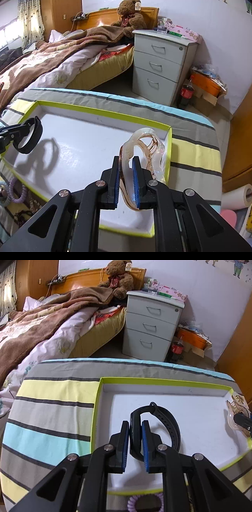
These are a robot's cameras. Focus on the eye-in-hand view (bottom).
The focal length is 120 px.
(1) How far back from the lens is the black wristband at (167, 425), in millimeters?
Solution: 125 mm.
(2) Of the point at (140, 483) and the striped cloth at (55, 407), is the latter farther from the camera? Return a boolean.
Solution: True
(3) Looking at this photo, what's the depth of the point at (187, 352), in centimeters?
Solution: 99.9 cm.
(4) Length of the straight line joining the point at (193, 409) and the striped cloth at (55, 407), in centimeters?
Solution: 23.8 cm.
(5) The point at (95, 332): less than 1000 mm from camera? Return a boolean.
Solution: True
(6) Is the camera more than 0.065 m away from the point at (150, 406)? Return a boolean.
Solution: True
